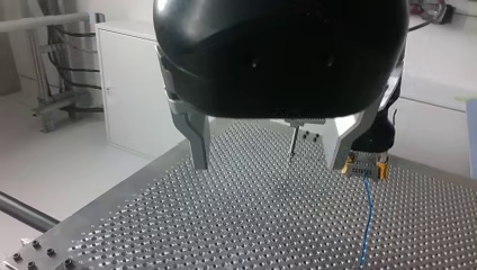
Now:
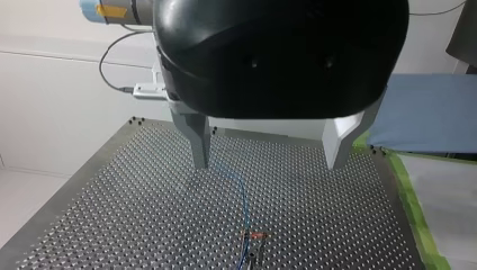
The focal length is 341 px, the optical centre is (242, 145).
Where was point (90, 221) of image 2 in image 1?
[165, 206]
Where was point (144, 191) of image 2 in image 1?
[228, 188]
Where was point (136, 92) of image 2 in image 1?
hidden
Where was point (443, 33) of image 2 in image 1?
out of view
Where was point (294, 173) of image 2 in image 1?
[411, 206]
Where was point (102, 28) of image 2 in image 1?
hidden
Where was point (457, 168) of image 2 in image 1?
out of view
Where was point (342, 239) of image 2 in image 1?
out of view
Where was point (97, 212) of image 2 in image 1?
[175, 198]
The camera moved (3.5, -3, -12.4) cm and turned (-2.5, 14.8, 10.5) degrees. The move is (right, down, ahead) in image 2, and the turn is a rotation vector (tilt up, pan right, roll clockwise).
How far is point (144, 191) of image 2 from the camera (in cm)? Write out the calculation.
Same point in image 1: (228, 188)
Lens distortion: small
Corrected for the turn = (228, 188) rotated by (2.5, -14.8, -10.5) degrees = (145, 185)
Shift in y = 185 - 191 = -6 px, too small to triangulate
Depth by eye: about 79.5 cm
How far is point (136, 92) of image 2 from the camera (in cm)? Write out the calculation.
Same point in image 1: hidden, so can't triangulate
Depth by eye: about 64.7 cm
